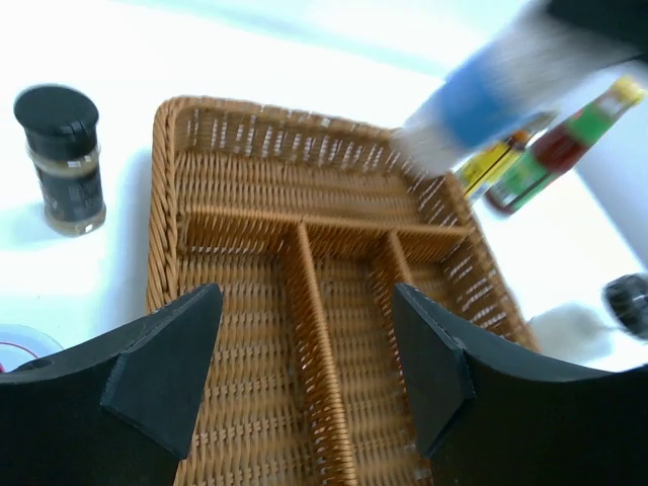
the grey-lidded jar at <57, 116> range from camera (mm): 219
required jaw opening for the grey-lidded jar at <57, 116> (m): 0.04
